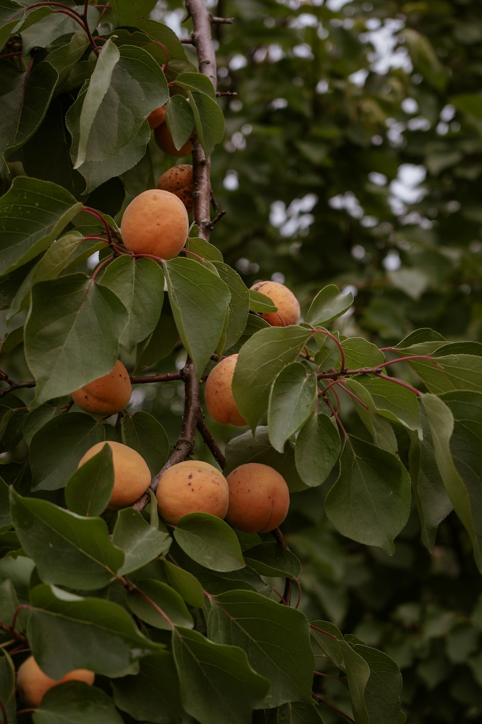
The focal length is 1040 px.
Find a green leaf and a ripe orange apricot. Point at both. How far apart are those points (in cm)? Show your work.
Green leaf: at (115, 112), depth ≈ 65.7 cm
Ripe orange apricot: at (43, 682), depth ≈ 52.4 cm
Difference in the image plane ≈ 32.0 cm
Depth difference = 65.7 - 52.4 = 13.3 cm
Total distance = sqrt(difference in the image plane^2 + depth difference^2) = sqrt(32.0^2 + 13.3^2) = 34.7 cm
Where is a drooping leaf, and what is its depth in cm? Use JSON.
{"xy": [70, 333], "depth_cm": 58.4}
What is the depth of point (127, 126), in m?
0.654
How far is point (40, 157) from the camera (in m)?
0.742
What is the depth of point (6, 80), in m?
0.710
